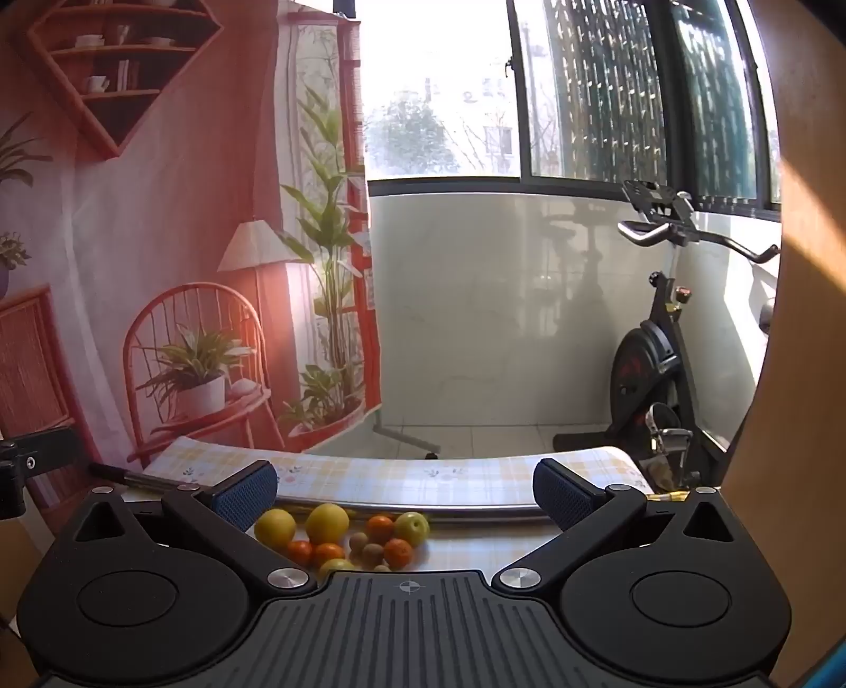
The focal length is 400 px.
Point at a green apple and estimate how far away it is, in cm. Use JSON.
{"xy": [412, 526], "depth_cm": 48.4}
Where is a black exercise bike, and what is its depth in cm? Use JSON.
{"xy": [653, 392], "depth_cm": 107.6}
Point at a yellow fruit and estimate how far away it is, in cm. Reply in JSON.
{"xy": [327, 524], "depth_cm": 48.8}
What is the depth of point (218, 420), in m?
0.951
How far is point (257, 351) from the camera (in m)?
1.032
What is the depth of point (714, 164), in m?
1.056
